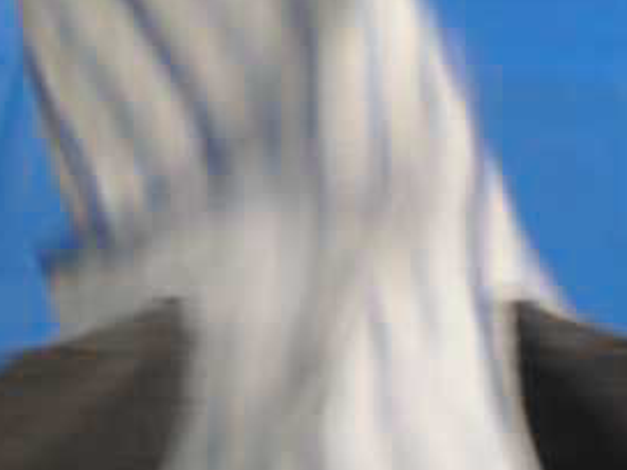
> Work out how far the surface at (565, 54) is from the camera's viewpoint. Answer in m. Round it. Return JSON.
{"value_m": 0.63}
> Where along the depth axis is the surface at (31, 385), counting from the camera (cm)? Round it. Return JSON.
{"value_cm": 13}
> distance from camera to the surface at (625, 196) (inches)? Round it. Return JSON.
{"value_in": 23}
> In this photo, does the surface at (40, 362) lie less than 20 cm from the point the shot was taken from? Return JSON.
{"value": true}
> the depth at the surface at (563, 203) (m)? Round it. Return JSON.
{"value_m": 0.58}
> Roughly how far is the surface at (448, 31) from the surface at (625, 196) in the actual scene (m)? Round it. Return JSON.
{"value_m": 0.12}
